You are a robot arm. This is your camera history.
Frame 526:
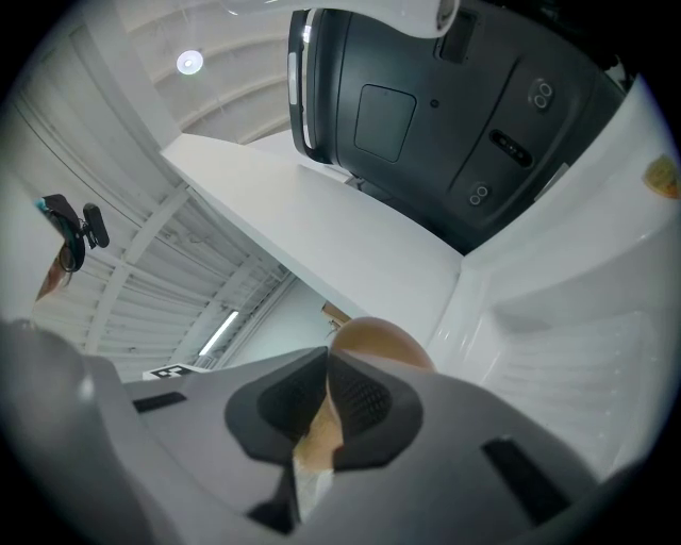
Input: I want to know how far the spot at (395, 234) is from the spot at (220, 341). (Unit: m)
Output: 4.56
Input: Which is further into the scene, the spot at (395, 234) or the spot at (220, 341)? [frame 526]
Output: spot at (220, 341)
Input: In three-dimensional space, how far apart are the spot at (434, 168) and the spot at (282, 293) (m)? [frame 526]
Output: 4.09
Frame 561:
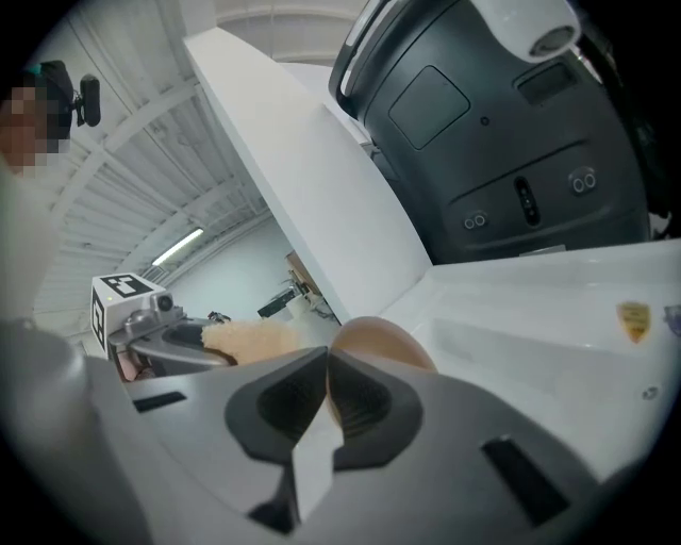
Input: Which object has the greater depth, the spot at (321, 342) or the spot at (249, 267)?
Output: spot at (249, 267)
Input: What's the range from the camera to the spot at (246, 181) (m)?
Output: 2.32
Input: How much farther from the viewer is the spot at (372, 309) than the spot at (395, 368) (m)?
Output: 0.24
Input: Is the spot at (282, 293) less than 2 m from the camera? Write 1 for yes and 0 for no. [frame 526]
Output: 0
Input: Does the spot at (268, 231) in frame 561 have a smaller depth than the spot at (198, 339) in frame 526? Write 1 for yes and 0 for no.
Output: 0
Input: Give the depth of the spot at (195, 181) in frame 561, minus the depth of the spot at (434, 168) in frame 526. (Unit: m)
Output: 1.52
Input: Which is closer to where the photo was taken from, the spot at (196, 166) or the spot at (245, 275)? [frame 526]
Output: spot at (196, 166)
